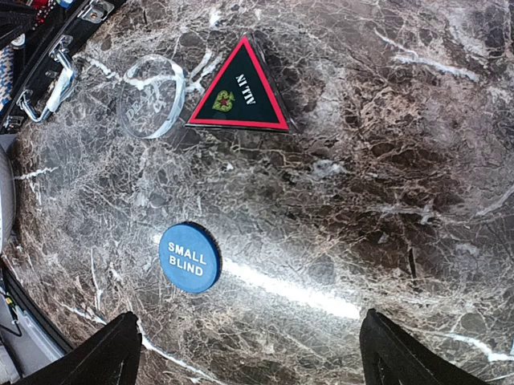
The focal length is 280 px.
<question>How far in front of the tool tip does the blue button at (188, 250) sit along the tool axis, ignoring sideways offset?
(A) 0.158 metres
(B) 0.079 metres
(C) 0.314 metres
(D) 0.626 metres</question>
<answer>B</answer>
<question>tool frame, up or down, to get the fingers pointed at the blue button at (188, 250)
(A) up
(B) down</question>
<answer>B</answer>
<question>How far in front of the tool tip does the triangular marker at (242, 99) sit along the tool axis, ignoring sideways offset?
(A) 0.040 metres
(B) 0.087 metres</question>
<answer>B</answer>
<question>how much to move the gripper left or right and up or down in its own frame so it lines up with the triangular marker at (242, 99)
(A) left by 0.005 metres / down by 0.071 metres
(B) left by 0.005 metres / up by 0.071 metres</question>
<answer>B</answer>
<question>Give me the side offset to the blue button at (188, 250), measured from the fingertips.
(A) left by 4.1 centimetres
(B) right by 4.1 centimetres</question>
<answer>A</answer>
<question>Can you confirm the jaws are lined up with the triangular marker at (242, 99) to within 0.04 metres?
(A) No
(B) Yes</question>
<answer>A</answer>
